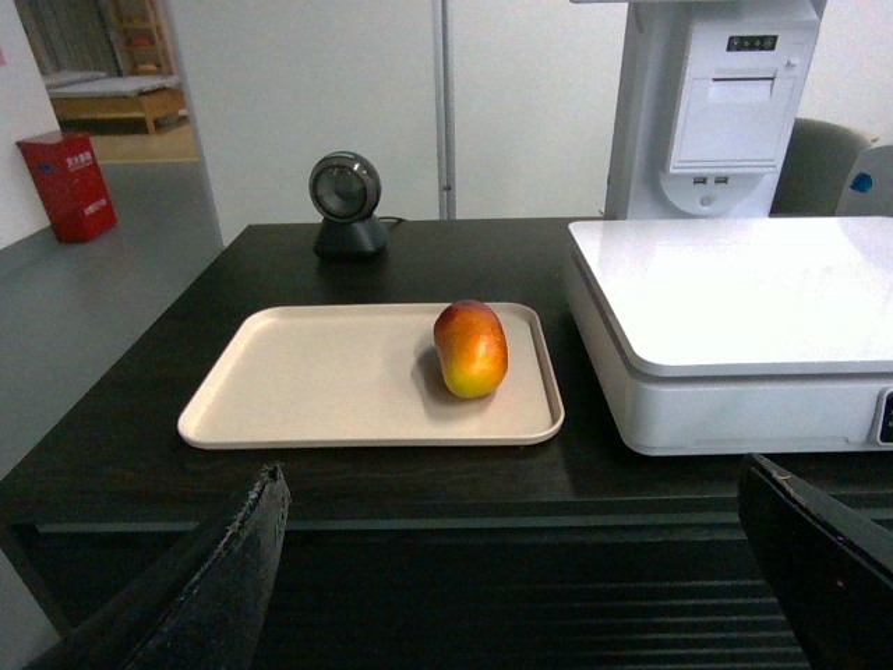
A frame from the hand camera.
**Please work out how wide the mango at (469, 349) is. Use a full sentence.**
The true width of the mango at (469, 349) is 2.3 inches.

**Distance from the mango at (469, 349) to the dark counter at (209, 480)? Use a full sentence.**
Measured in 3D, the distance from the dark counter at (209, 480) to the mango at (469, 349) is 8.4 inches.

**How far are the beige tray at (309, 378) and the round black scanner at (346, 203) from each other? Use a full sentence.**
A straight line from the beige tray at (309, 378) to the round black scanner at (346, 203) would be 12.2 inches long.

